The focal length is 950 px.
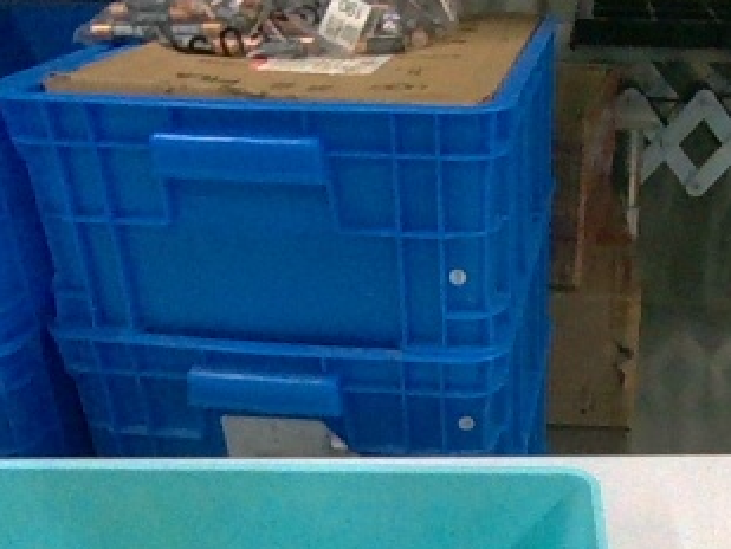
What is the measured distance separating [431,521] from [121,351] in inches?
13.55

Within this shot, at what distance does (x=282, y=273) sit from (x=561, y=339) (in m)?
0.492

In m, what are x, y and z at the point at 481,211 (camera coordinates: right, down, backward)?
(0.071, -0.037, -0.591)

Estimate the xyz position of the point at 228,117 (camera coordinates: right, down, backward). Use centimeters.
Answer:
(-7.9, -9.1, -60.6)

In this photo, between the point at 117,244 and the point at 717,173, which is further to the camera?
the point at 717,173

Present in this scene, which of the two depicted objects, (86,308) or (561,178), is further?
(561,178)

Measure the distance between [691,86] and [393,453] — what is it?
101.9cm

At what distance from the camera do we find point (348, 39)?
2.624 ft

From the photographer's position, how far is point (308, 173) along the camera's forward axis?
0.588 meters

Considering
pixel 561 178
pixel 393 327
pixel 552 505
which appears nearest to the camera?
pixel 552 505

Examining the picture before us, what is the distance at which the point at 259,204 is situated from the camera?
620 millimetres

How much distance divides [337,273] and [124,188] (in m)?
0.141

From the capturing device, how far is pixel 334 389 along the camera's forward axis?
0.640 meters

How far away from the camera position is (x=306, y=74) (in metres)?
0.749

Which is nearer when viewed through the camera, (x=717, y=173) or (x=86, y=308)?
(x=86, y=308)

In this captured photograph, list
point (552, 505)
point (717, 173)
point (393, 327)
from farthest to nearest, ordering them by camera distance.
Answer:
point (717, 173), point (393, 327), point (552, 505)

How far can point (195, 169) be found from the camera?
0.605m

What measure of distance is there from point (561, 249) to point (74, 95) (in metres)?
0.543

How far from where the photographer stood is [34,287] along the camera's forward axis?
2.273 ft

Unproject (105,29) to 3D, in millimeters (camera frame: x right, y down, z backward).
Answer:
(-199, -188, -821)

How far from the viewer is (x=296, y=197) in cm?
61.1

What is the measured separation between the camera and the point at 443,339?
624 mm
